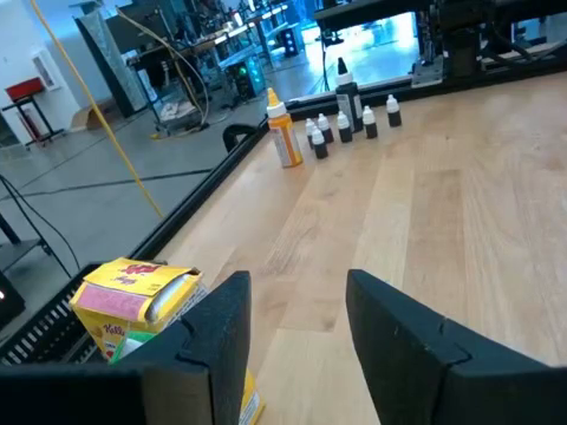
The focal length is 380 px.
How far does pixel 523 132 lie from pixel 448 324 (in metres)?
0.495

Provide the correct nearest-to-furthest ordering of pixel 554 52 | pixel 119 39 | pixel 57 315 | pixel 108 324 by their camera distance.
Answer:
pixel 108 324
pixel 57 315
pixel 554 52
pixel 119 39

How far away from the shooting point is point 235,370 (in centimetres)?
7.9

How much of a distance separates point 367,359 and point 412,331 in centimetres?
2.4

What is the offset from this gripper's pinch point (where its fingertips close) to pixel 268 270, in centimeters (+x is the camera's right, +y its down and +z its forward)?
(-1.9, 3.9, 27.8)

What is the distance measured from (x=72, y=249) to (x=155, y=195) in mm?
748

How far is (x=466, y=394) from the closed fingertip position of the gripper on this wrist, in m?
0.059

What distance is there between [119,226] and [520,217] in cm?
275.0

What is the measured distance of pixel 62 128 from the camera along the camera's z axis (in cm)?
564.7

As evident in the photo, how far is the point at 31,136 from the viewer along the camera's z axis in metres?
5.432

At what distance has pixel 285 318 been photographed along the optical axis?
324mm

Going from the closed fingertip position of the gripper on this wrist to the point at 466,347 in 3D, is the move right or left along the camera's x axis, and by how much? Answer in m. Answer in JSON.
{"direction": "right", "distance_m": 0.027}

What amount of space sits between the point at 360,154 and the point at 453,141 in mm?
121

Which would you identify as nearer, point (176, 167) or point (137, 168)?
point (176, 167)

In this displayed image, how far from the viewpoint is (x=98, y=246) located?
99.16 inches

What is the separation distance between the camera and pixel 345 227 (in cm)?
41.6

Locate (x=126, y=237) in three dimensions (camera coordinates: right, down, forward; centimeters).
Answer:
(-105.5, 17.0, 250.7)

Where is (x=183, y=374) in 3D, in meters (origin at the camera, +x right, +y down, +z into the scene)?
(-0.013, 0.021, 0.047)

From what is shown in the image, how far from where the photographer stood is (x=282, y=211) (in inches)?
19.02

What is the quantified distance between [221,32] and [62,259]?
311.9cm

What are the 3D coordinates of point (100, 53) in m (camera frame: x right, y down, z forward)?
(-2.492, -2.168, 5.058)

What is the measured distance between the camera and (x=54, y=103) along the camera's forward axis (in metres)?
5.464

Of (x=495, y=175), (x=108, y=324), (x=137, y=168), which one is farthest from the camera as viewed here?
(x=137, y=168)

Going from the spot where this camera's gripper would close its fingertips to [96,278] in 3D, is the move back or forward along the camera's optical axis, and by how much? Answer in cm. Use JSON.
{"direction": "forward", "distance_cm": 10.5}

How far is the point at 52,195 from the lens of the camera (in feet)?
12.888

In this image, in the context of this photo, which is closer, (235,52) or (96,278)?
(96,278)
